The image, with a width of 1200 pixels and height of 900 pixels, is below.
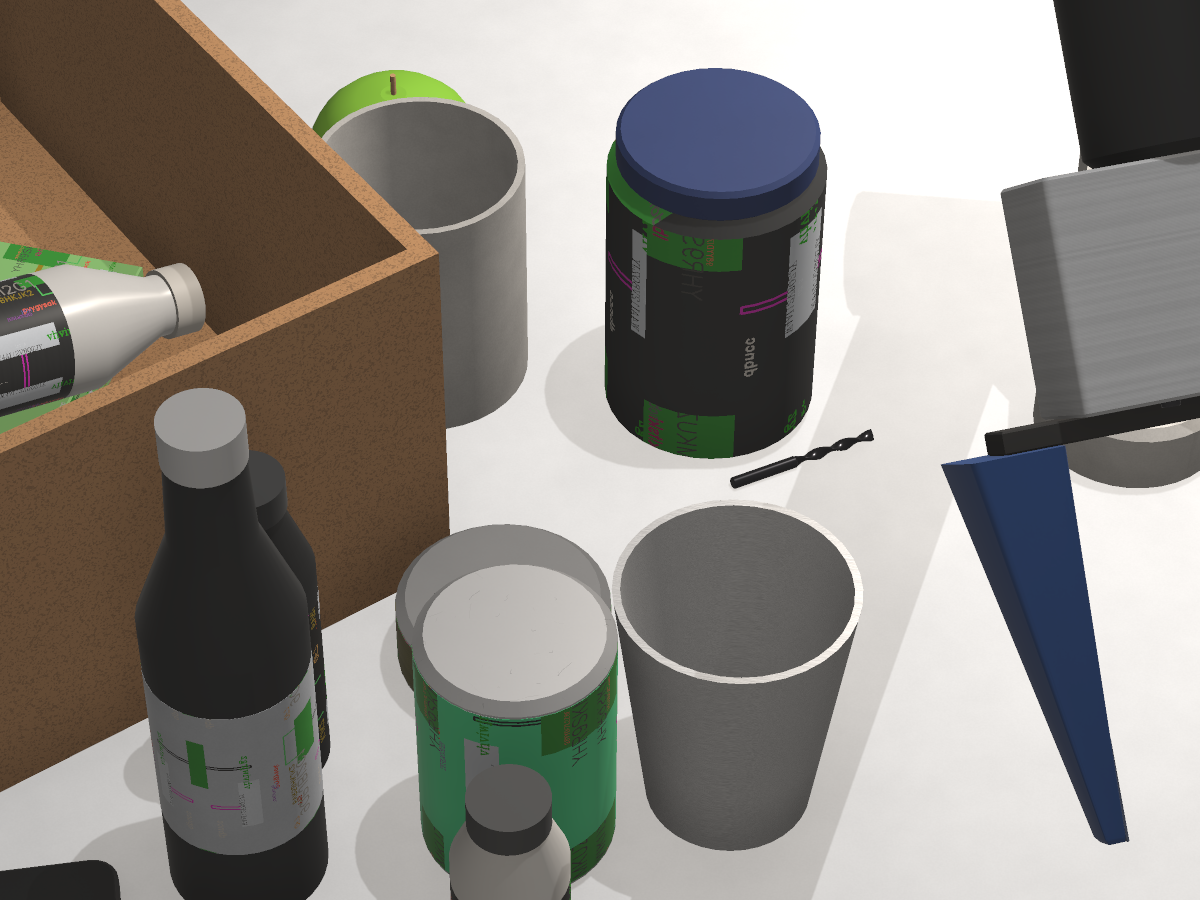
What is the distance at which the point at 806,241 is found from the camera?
132.8cm

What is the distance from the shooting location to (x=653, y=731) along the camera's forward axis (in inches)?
47.57

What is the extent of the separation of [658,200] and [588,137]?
0.252m

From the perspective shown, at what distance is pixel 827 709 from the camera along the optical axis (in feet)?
3.952

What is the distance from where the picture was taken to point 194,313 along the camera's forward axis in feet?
4.544

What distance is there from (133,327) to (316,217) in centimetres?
11.3

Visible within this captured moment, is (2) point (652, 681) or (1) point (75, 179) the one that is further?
(1) point (75, 179)

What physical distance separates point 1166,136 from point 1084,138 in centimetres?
2.5

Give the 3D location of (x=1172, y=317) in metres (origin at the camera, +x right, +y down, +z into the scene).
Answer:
(0.142, -0.033, 0.820)

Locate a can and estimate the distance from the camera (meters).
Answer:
(518, 700), 1.156 meters

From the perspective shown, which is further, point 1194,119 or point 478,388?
point 478,388

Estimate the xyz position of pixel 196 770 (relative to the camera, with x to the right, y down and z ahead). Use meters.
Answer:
(-0.143, 0.113, 1.164)

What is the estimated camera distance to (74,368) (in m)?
1.345

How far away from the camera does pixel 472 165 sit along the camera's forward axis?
4.622ft

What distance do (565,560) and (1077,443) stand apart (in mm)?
229

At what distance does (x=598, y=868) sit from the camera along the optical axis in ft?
4.074

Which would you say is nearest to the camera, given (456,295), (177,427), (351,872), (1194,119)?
(1194,119)

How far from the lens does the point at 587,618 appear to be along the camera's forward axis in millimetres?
1183
